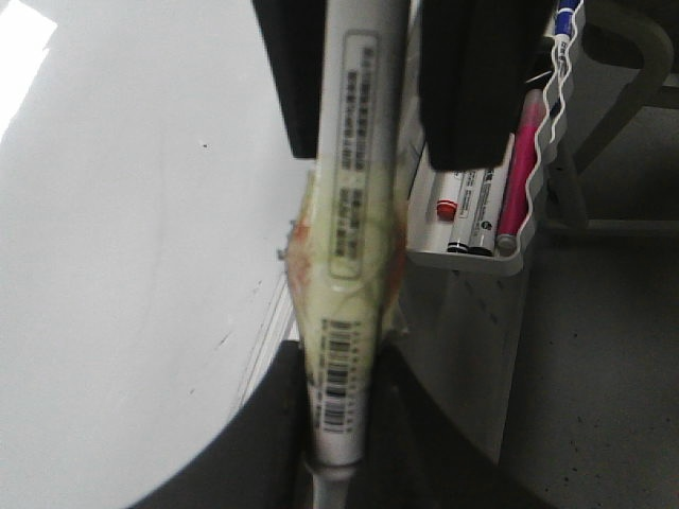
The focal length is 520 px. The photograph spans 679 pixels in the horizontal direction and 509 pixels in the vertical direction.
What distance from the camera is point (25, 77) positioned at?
212mm

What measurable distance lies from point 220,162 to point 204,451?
16.8 centimetres

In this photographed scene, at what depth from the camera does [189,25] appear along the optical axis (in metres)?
0.239

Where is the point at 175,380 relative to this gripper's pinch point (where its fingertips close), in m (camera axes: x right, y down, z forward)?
(-0.061, 0.022, 0.081)

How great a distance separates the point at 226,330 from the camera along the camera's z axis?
0.677ft

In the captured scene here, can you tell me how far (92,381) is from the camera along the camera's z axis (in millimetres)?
190

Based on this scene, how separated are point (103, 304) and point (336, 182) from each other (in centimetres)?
14.2

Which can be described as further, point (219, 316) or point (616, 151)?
point (616, 151)

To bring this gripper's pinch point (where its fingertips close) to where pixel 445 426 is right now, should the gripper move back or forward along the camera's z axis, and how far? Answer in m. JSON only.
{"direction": "back", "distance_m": 0.035}

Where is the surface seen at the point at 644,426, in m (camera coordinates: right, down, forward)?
(0.486, 0.309, 0.844)

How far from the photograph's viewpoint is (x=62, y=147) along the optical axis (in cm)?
20.9

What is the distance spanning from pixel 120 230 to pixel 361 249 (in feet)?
0.468

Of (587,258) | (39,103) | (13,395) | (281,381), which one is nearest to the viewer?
(281,381)

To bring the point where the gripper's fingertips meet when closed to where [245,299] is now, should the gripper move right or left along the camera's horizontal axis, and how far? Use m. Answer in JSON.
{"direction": "left", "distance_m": 0.038}

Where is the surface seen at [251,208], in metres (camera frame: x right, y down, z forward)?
(-0.038, -0.011, 0.223)

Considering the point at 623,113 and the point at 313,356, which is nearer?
the point at 313,356

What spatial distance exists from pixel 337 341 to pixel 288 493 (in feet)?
0.119

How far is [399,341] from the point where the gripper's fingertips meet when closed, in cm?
28.4

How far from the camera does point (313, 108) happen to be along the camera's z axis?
0.108 meters

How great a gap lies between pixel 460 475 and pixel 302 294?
0.154ft

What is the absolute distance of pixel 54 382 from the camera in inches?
7.36

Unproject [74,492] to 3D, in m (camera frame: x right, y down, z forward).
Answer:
(-0.090, 0.088, 0.180)

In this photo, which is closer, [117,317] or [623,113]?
[117,317]

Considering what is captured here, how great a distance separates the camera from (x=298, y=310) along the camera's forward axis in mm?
108

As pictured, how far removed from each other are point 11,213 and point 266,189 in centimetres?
9.7

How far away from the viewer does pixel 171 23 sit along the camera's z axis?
237 millimetres

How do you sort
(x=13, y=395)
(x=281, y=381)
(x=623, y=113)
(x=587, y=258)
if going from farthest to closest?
(x=587, y=258), (x=623, y=113), (x=13, y=395), (x=281, y=381)
